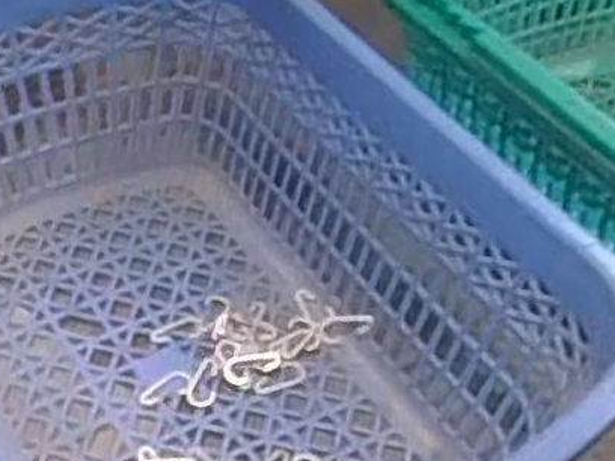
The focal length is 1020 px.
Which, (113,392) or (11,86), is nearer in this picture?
(113,392)

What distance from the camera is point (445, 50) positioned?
0.660 meters

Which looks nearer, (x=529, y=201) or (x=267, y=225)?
(x=529, y=201)

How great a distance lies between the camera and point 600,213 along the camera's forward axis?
621 mm

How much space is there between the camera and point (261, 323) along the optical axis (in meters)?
0.669

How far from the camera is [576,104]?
0.593m

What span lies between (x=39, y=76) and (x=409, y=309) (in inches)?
11.78

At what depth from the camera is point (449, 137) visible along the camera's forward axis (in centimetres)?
58.3

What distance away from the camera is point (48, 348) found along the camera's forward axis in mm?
645

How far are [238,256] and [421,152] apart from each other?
0.584 feet

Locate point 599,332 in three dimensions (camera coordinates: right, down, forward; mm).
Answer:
(140, 51, 517)

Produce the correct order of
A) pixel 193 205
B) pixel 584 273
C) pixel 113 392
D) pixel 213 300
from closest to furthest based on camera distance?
pixel 584 273
pixel 113 392
pixel 213 300
pixel 193 205

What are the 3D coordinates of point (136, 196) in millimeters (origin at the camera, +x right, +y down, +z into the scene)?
(-127, -26, 755)

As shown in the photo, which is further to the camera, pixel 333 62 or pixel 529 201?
pixel 333 62

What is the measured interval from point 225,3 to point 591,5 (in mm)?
325

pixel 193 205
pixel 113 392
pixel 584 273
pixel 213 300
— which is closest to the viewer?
pixel 584 273

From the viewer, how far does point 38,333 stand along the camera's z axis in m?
0.654

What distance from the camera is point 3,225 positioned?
0.718 metres

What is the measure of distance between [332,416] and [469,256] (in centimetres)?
13.2

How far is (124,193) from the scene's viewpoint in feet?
2.474

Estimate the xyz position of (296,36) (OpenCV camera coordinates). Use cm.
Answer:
(-0.9, -12.2, 66.5)

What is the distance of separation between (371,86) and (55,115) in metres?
0.238

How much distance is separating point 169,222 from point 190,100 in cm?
9.2
